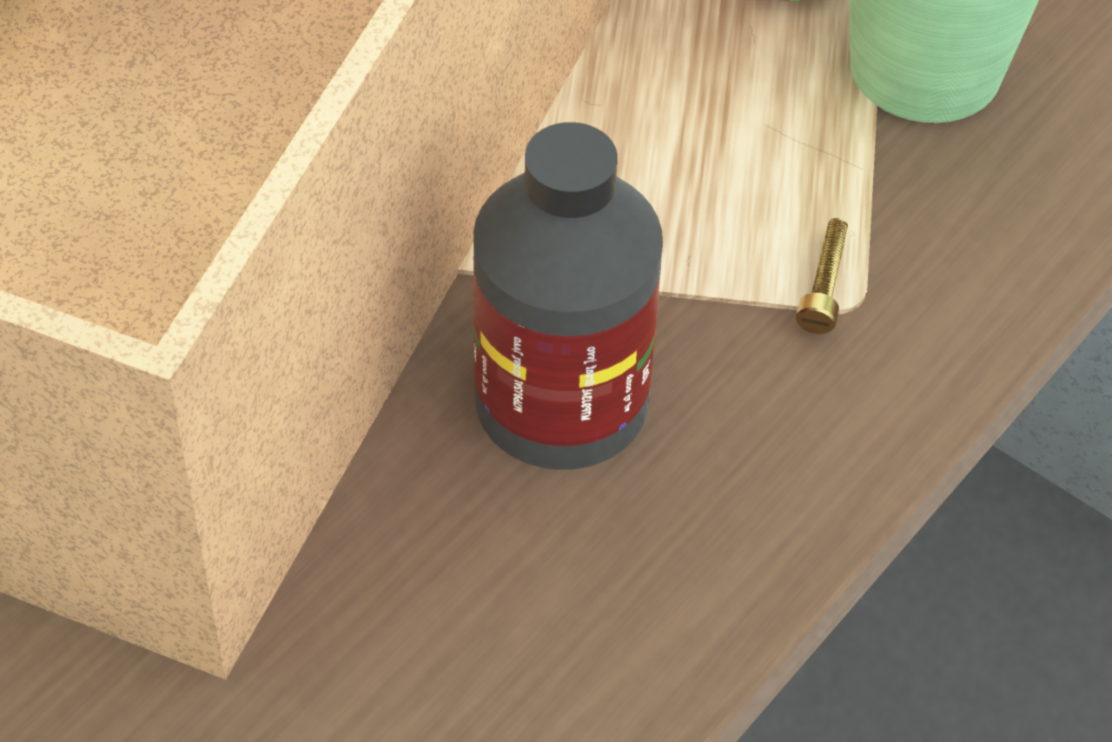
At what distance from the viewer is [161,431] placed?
0.679 metres

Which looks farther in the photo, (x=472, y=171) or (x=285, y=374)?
(x=472, y=171)

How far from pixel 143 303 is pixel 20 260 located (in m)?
0.053

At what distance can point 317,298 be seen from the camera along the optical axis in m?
0.751

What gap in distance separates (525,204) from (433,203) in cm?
7.7

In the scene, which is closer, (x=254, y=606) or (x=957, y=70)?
(x=254, y=606)

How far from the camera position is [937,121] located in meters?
0.945

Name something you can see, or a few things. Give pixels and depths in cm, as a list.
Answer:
- bolt [820,300]: 87.1 cm

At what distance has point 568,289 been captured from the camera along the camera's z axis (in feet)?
2.522

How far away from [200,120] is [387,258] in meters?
0.167

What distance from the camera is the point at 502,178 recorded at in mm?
913

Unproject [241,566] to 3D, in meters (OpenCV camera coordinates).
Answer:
(-0.102, 0.064, 0.768)

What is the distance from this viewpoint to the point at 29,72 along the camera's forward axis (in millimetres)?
951

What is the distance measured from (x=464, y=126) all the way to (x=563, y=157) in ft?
0.308

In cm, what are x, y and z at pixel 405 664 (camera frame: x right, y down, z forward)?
(-5.1, 9.9, 79.6)

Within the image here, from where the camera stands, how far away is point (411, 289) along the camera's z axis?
84.7cm

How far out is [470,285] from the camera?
2.935ft

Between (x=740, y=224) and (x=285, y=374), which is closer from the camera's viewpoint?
(x=285, y=374)
